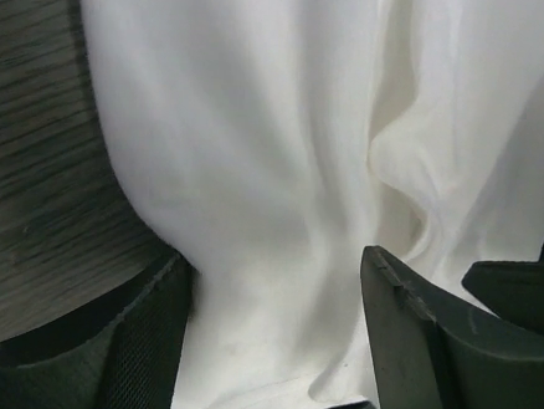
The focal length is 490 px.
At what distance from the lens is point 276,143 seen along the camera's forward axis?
145 millimetres

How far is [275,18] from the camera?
0.13 meters

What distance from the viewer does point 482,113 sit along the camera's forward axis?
189 millimetres

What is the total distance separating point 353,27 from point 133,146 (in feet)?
0.23

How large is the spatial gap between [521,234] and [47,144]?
207 mm

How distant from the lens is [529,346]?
6.6 cm

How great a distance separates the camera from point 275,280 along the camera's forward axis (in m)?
0.17

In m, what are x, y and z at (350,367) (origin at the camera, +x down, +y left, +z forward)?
(0.064, -0.031, 0.193)

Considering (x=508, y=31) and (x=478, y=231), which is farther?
(x=478, y=231)

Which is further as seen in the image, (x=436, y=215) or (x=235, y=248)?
(x=436, y=215)

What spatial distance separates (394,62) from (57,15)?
99mm

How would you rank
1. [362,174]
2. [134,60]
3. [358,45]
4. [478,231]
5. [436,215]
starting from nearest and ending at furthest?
[134,60] < [358,45] < [362,174] < [436,215] < [478,231]

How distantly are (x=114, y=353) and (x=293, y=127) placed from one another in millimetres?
85

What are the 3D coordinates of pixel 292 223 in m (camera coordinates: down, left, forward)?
(0.006, -0.007, 0.160)

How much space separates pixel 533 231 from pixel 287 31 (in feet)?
0.54

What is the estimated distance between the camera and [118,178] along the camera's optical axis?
13.0cm

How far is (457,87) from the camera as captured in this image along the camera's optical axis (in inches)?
6.89

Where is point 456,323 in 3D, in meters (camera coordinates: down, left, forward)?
(0.020, -0.031, 0.082)

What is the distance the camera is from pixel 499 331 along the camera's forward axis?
0.256 ft

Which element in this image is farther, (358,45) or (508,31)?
(508,31)

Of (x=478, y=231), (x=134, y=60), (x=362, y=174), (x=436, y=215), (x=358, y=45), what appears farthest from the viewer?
(x=478, y=231)

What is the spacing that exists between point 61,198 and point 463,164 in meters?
0.15

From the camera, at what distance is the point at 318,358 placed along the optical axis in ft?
0.62
